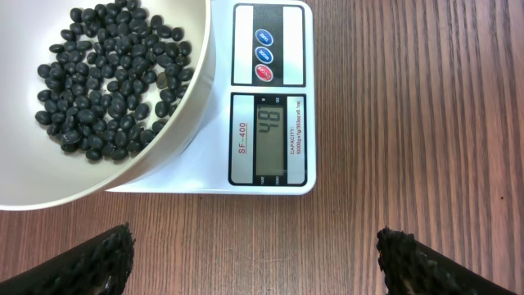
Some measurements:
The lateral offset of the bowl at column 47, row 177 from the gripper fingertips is 130 mm left.
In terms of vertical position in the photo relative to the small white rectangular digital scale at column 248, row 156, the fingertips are further down.
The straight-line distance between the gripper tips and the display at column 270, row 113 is 117 mm.
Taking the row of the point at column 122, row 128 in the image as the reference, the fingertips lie below it.
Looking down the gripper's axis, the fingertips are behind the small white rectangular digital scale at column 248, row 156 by 99 mm.
